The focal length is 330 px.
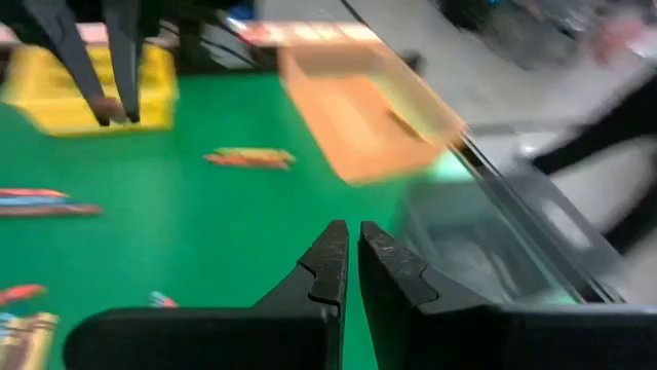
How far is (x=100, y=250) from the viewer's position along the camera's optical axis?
31.3 cm

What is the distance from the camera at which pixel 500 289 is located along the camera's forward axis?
37.1 cm

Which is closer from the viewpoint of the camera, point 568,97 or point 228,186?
point 228,186

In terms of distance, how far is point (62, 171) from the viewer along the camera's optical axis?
36.2cm

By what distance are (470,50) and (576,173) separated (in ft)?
4.76

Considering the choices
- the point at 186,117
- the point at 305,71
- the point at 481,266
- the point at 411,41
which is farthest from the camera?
the point at 411,41

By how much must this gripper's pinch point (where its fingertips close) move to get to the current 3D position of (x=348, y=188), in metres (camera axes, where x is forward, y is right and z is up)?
(0.321, 0.017, 0.009)

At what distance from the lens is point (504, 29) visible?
316.0 centimetres

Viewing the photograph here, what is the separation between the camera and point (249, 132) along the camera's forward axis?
464 mm

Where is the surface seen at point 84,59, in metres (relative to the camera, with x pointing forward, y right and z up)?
(0.154, -0.112, 0.057)

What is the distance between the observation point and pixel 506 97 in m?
2.51

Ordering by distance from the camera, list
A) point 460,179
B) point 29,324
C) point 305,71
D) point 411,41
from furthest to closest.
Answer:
point 411,41, point 305,71, point 460,179, point 29,324

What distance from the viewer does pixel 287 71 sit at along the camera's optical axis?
52.4 centimetres

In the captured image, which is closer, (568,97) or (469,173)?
(469,173)

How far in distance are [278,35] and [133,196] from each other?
1.471 feet

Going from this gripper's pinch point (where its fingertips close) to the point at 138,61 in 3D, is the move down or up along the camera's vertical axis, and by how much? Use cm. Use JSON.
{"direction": "up", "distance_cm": 7.9}

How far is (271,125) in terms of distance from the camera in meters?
0.48

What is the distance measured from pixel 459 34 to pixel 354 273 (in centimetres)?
341.3

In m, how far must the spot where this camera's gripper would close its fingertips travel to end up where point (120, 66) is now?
0.14

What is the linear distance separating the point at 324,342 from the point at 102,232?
0.37 m

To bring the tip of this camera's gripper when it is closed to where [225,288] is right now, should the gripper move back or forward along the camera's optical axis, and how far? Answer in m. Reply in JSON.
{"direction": "forward", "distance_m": 0.204}

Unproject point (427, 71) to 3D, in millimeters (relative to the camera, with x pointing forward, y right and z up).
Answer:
(2520, 761, 829)

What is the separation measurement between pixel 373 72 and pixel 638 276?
6.000ft

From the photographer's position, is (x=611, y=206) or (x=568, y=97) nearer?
(x=611, y=206)

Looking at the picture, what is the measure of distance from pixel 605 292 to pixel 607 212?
1.99 metres

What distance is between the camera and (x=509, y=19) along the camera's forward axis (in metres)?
3.12

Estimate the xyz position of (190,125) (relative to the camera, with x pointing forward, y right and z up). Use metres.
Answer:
(0.449, -0.183, 0.075)
